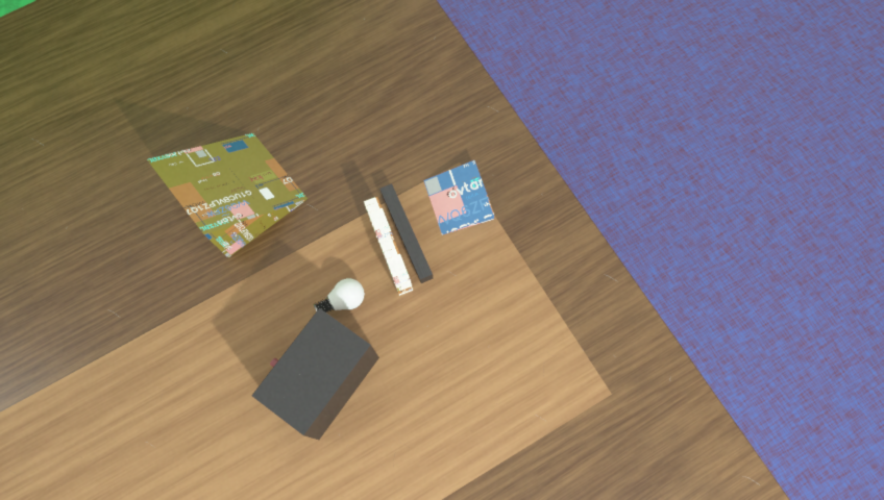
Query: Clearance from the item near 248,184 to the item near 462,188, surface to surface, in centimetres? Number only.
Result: 13.0
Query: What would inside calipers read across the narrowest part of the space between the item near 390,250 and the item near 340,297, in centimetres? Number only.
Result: 3.2
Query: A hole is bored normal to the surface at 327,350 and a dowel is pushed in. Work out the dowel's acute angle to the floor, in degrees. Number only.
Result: 90
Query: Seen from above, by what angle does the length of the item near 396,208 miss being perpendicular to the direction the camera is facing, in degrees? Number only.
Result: 66
